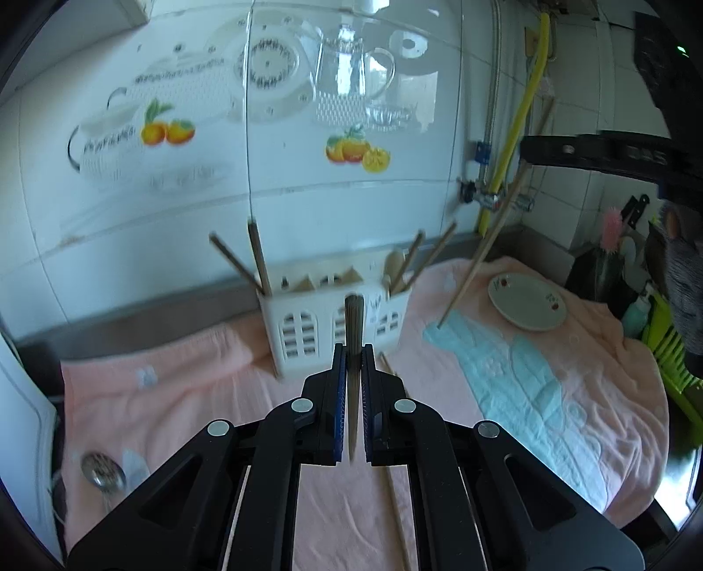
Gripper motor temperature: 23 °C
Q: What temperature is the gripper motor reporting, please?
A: The gripper motor is reporting 23 °C.
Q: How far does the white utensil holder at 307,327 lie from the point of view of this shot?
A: Looks like 0.303 meters.
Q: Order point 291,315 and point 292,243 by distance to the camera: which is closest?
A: Looks like point 291,315.
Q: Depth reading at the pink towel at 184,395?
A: Looks like 0.291 meters.
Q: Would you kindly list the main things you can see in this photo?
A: I can see a black gripper, chopsticks, a white utensil holder, a plate, a metal spoon or ladle, a pink cloth, a yellow pipe and a tiled wall with fruit pictures.
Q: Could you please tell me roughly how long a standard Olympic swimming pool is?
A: A standard Olympic swimming pool is 50 metres long.
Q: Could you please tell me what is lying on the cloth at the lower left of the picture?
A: It is a metal spoon or ladle with a rounded bowl.
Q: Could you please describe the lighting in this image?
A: The lighting is fairly dim and cool, with some bright reflections on the glossy wall tiles.
